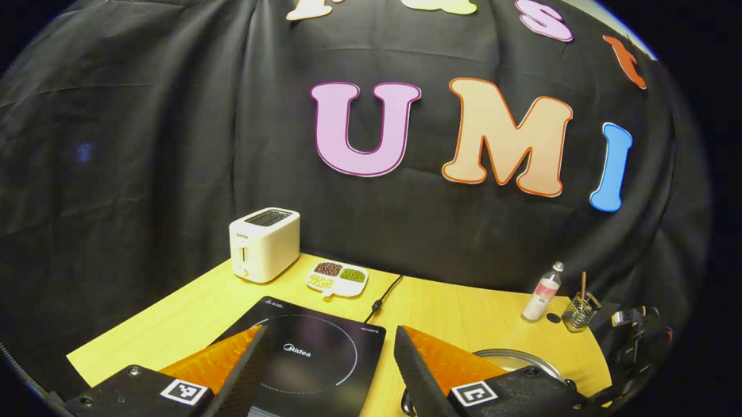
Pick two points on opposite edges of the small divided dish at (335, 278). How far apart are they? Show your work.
Physical size ≈ 16.5 cm
Edge pixels: (304, 279), (367, 279)
Size in pixels = 367 − 304 = 63 px
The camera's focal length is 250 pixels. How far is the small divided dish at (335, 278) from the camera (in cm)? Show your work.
Depth = focal length × physical size ÷ size in pixels = 250 × 16.5 ÷ 63 = 65.5 cm
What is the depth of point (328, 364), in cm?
33.6
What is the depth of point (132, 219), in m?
0.606
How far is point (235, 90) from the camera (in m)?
0.705
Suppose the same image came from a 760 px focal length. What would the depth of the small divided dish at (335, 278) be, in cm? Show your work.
Depth = focal length × physical size ÷ size in pixels = 760 × 16.5 ÷ 63 = 199.0 cm
